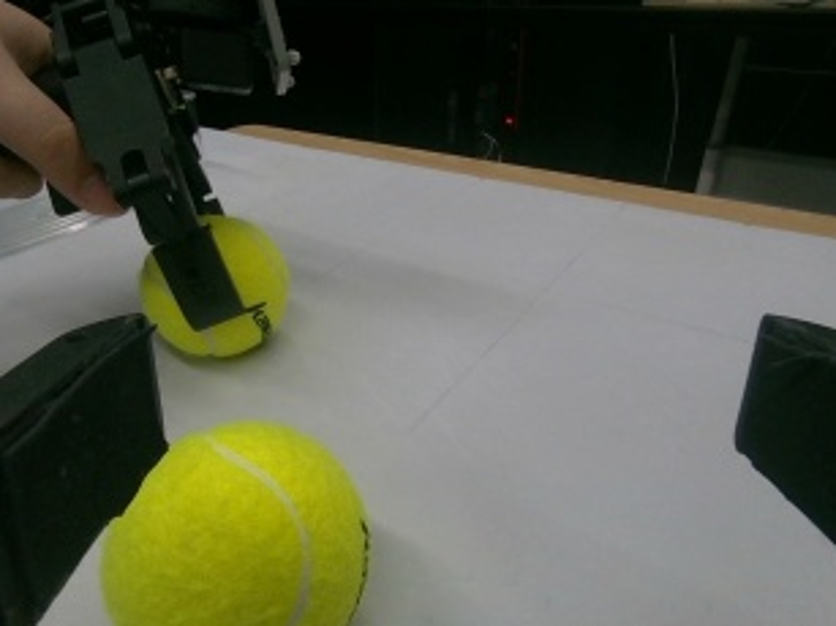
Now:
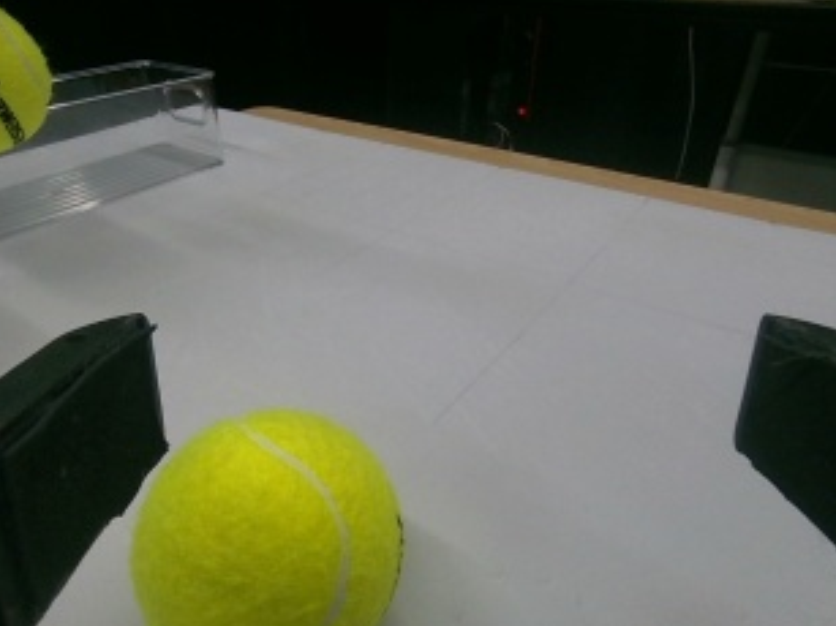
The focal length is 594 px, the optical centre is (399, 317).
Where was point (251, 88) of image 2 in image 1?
[236, 107]
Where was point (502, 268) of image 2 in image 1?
[480, 277]
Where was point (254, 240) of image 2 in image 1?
hidden
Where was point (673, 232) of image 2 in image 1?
[649, 237]
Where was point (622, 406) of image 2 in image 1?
[594, 409]
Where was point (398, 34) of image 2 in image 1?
[384, 49]
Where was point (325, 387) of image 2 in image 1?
[303, 400]
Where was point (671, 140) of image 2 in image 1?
[657, 145]
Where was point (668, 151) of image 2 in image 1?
[655, 156]
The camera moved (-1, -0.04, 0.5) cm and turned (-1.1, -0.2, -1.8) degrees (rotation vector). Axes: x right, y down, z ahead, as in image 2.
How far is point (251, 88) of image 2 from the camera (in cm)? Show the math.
In image 1: (236, 107)
Lens distortion: small
Corrected for the turn = (236, 107) rotated by (1.1, 0.2, 1.8) degrees = (244, 89)
Parallax in x = 244 - 251 = -7 px, too small to triangulate
Depth by eye ≈ 124.1 cm
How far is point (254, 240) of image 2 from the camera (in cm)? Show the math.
In image 1: hidden, so can't triangulate
Depth by eye ≈ 37.2 cm
